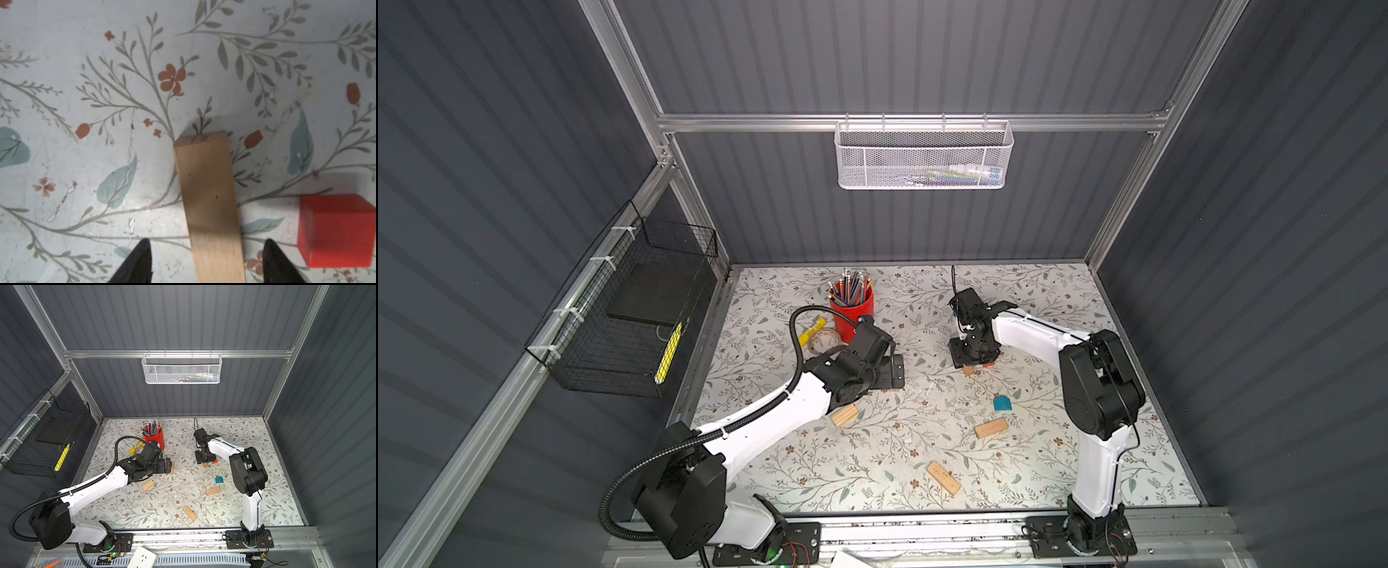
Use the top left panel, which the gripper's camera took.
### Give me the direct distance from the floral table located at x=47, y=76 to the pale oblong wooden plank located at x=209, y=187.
90 millimeters.

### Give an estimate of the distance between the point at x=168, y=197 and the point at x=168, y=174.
13 millimeters.

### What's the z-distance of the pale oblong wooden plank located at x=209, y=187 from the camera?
97 millimeters.

